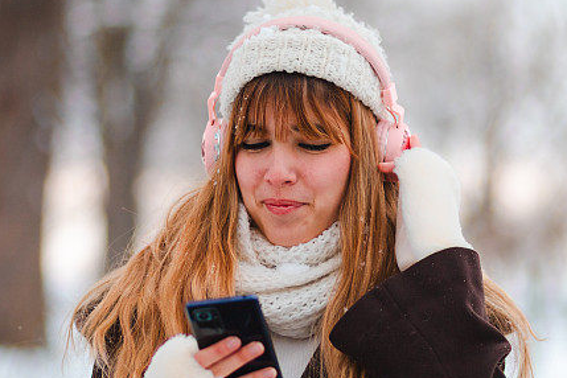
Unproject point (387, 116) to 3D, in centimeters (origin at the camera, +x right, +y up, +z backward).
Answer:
(25, 17, -205)

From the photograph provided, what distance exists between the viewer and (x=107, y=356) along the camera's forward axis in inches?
76.9

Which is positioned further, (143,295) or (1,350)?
(1,350)

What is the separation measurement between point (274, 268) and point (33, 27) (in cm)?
629

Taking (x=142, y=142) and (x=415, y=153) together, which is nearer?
(x=415, y=153)

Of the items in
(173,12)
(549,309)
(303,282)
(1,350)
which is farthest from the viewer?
(549,309)

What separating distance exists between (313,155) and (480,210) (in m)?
18.7

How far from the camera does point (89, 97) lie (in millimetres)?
13497

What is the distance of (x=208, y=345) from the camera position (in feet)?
5.01

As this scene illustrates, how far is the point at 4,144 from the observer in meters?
7.70

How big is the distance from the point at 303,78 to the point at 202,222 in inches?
16.9

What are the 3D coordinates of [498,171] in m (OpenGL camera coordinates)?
(5.22, 0.44, -20.29)

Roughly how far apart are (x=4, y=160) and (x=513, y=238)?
15.3 meters

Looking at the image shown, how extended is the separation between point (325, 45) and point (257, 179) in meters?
0.34

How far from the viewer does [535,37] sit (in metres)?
16.3

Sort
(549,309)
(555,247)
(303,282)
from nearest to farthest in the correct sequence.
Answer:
(303,282) → (555,247) → (549,309)

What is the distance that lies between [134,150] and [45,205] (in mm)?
5591

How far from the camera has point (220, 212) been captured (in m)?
2.02

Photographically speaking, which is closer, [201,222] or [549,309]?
[201,222]

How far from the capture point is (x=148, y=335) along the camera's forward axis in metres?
1.92

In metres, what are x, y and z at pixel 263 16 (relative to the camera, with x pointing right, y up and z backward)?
(-0.05, 0.42, -2.08)

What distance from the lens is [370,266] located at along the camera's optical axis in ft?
6.25

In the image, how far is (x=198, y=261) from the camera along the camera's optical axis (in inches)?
78.6
